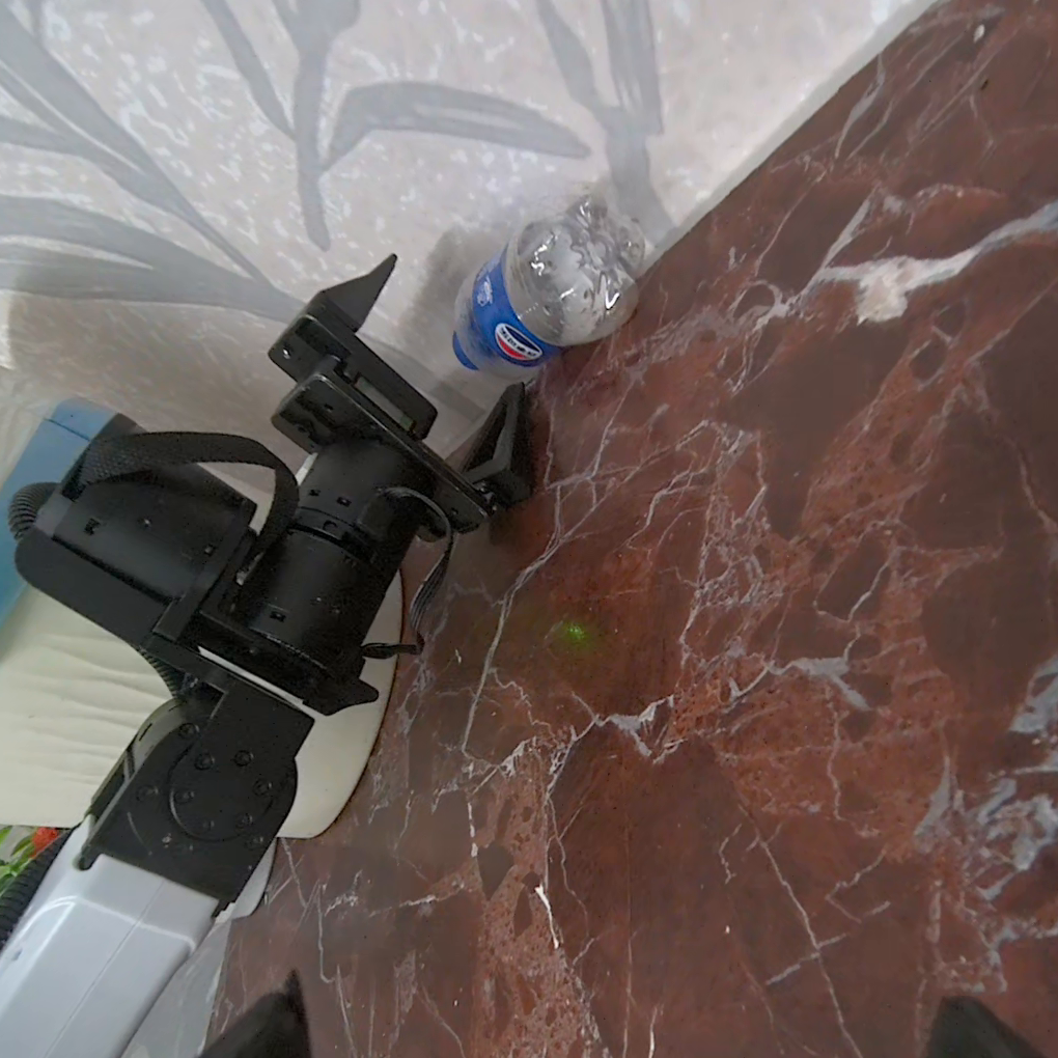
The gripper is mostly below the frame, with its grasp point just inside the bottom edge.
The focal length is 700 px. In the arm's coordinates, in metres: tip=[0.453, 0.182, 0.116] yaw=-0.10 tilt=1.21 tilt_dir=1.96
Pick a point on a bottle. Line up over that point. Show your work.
Bottle: pixel (547, 296)
Where the gripper would land: (980, 1028)
Gap right in the picture ~ -0.116 m
Gap up in the picture ~ 0.305 m
Picture right, in the arm's axes = (cos(yaw), sin(yaw)) = (cos(-0.10), sin(-0.10)) = (0.995, -0.100)
Picture up, in the arm's axes = (-sin(yaw), cos(yaw)) = (0.100, 0.995)
Move = gap right * picture right + gap up * picture up = -0.116 * (0.995, -0.100) + 0.305 * (0.100, 0.995) = (-0.085, 0.315) m
Goal = tip + move = (0.453, 0.182) + (-0.085, 0.315) = (0.368, 0.497) m
Distance to move = sqrt((-0.085)**2 + 0.315**2) = 0.326 m
Already lined up (within 0.02 m)? 0.326 >= 0.02, so no
